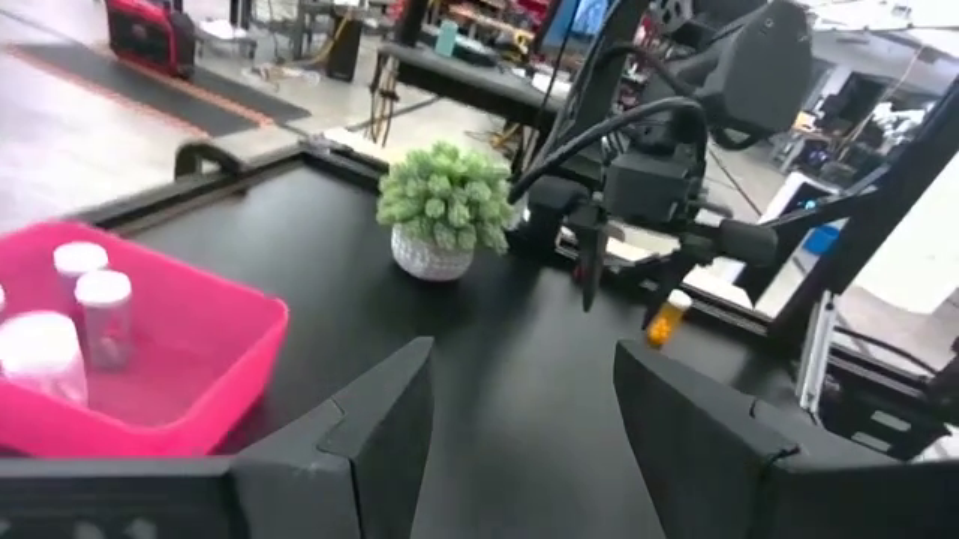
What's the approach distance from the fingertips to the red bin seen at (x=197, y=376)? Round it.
Around 0.22 m to go.
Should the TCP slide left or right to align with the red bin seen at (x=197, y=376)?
Left, as far as I can tell.
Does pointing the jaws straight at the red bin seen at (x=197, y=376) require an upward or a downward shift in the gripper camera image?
I'd say down.
